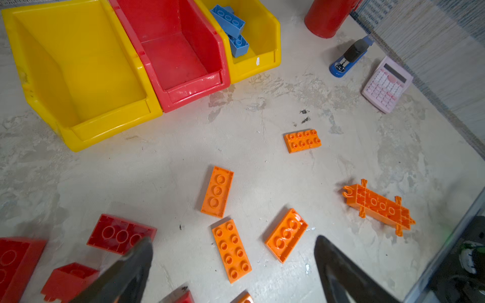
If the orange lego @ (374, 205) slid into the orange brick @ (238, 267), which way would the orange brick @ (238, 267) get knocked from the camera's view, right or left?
left
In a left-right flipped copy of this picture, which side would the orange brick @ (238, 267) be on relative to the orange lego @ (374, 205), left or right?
right
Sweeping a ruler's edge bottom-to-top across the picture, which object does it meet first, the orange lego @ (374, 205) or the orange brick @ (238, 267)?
the orange brick
